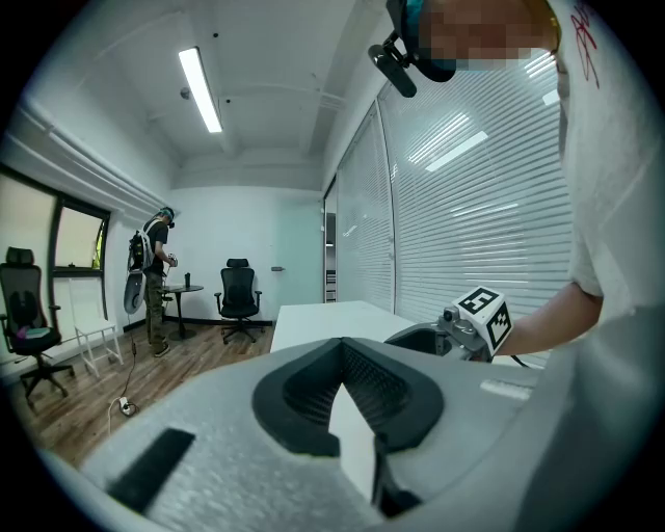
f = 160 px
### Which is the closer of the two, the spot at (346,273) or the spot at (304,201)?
spot at (346,273)

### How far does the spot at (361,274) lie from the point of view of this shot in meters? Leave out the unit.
1.30

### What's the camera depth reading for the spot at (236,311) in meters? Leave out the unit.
1.97

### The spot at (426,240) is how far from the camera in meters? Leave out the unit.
0.67

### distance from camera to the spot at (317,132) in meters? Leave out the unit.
2.53

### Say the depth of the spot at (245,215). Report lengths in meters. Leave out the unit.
2.56

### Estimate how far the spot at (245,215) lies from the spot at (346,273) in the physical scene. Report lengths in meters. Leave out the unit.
2.24

